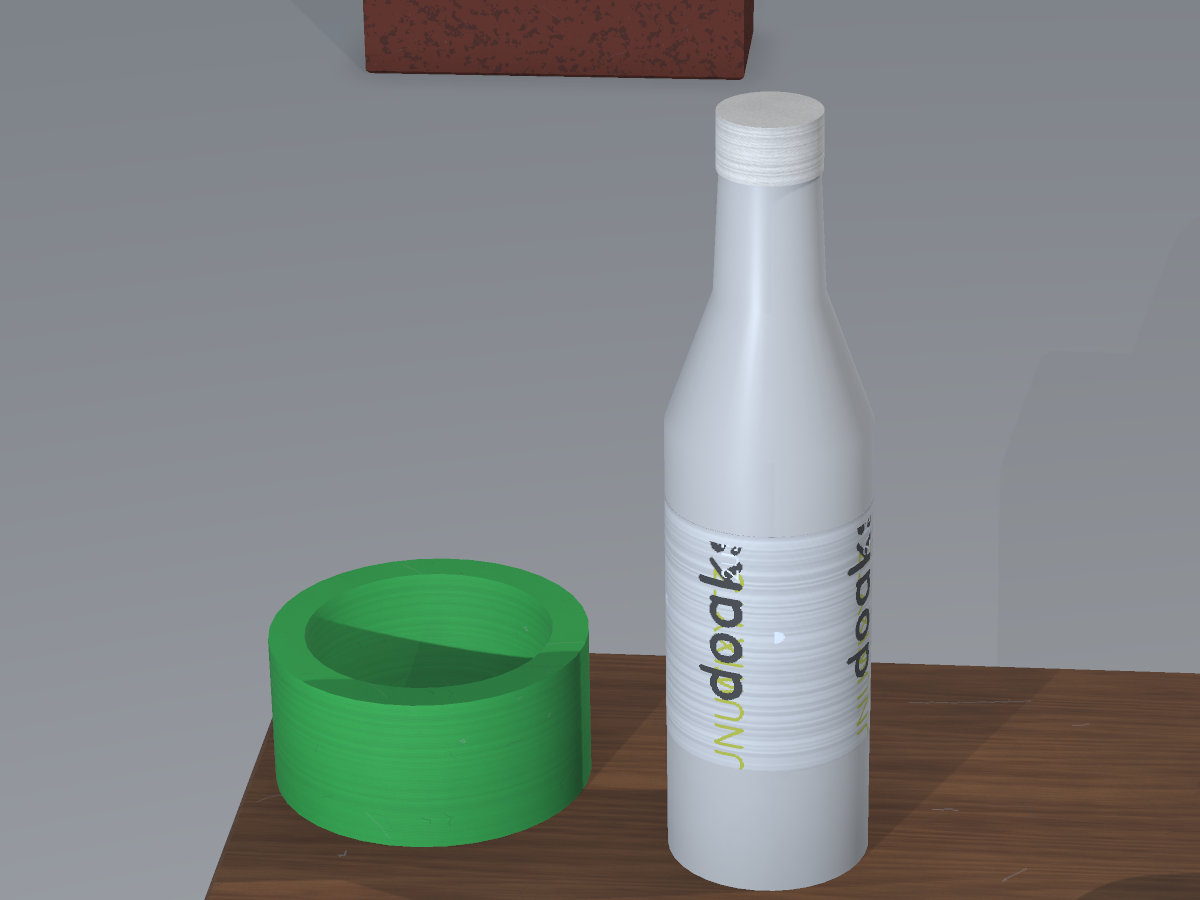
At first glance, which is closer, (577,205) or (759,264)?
(759,264)

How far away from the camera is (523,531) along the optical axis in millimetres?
2932

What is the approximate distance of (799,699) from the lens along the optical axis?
3.592 ft

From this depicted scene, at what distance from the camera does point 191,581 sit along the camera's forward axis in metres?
2.86

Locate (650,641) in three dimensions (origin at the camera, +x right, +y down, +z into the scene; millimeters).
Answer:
(36, 138, 2762)

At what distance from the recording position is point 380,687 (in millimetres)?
1137

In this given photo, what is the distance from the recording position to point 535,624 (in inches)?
46.95

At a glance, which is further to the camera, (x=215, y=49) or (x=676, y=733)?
(x=215, y=49)

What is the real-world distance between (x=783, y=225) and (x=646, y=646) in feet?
5.63

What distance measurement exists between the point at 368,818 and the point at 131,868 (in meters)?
1.37

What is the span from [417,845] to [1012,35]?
2942 millimetres

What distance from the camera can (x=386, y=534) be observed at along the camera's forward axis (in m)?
2.93

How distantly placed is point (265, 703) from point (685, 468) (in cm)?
163.8

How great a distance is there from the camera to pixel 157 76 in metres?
3.92

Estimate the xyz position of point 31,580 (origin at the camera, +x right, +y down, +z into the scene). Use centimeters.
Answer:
(-42.6, 9.8, 286.8)

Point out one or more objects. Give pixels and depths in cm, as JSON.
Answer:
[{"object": "bottle", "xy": [768, 533], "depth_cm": 107.2}]

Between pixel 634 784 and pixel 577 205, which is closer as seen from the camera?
pixel 634 784

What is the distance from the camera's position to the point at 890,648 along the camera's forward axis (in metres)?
2.75
